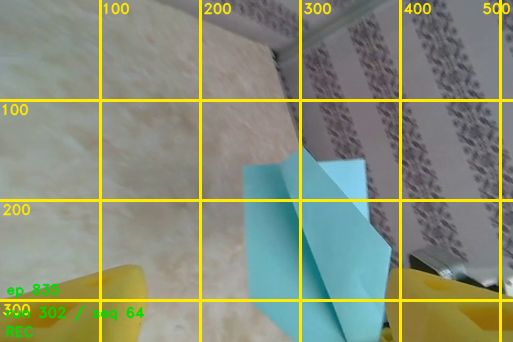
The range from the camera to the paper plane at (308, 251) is 23.0cm.
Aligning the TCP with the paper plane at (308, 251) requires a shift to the right.
